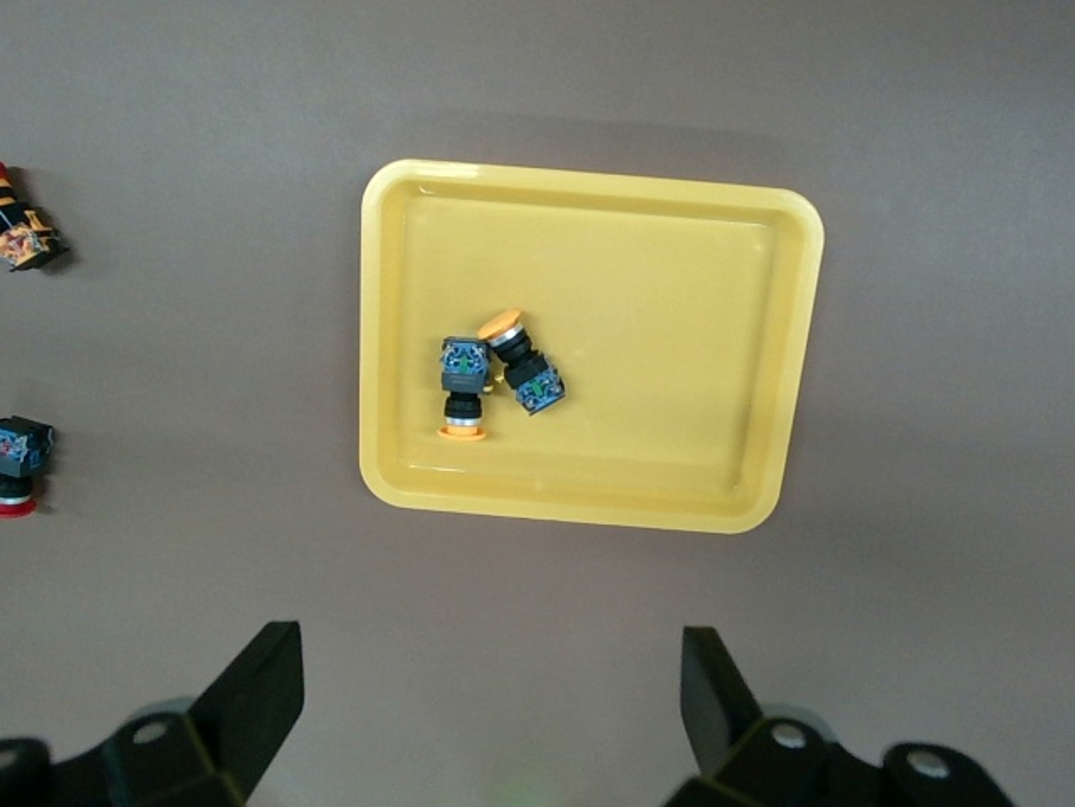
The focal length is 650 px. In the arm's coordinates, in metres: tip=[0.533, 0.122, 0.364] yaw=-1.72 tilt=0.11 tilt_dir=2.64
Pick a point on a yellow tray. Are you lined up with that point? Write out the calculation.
Yellow tray: pixel (662, 293)
Going straight down, the gripper lands at: (539, 389)
Error right in the picture ≈ 0.096 m
Error up in the picture ≈ 0.070 m
Picture right, in the arm's axes = (cos(yaw), sin(yaw)) = (cos(-1.72), sin(-1.72)) = (-0.149, -0.989)
Picture up, in the arm's axes = (-sin(yaw), cos(yaw)) = (0.989, -0.149)
Move = error right × picture right + error up × picture up = 0.096 × (-0.149, -0.989) + 0.070 × (0.989, -0.149) = (0.055, -0.105) m
Goal = tip + move = (0.533, 0.122) + (0.055, -0.105) = (0.588, 0.017) m
Length of the move = √(0.055² + (-0.105)²) = 0.119 m
Lined up (within 0.02 m)? 0.119 ≥ 0.02, so no
